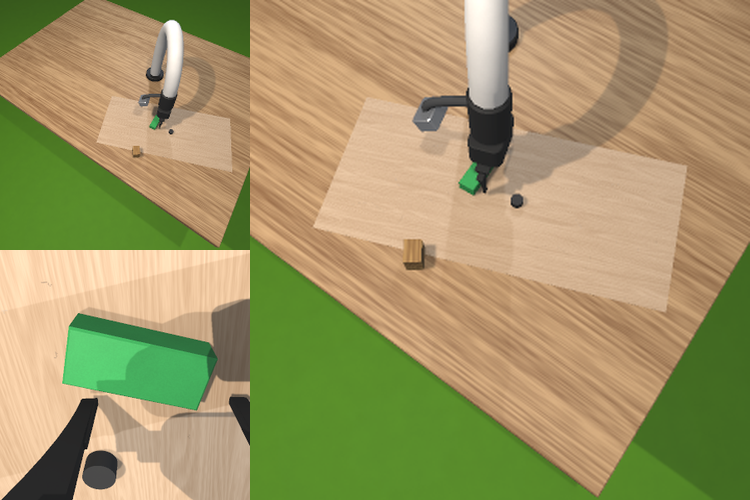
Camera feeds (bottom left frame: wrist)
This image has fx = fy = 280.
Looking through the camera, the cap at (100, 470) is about 0.16 metres away.
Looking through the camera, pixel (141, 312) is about 0.13 metres away.
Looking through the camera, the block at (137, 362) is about 0.12 metres away.
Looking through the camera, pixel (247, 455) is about 0.17 metres away.
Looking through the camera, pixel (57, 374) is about 0.15 metres away.
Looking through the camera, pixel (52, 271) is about 0.12 metres away.
